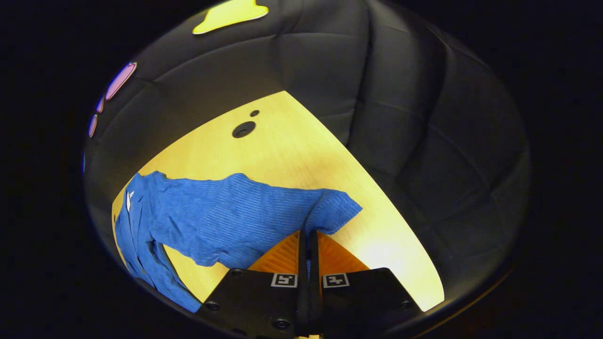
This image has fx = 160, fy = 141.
Query: distance point (378, 210) and point (208, 210)
Use cm.
Result: Just about 22.1 cm.
Query: distance point (281, 192) and point (281, 130)
Use cm.
Result: Just about 14.8 cm.
Query: distance point (353, 79) and point (350, 199)
Use cm.
Result: Just about 44.9 cm.
Query: Do you think point (281, 192) or point (293, 271) is closer to the camera?
Result: Should be point (293, 271).
Query: Guess how far point (208, 210) is from the lens. Use cm.
Result: The depth is 17.6 cm.
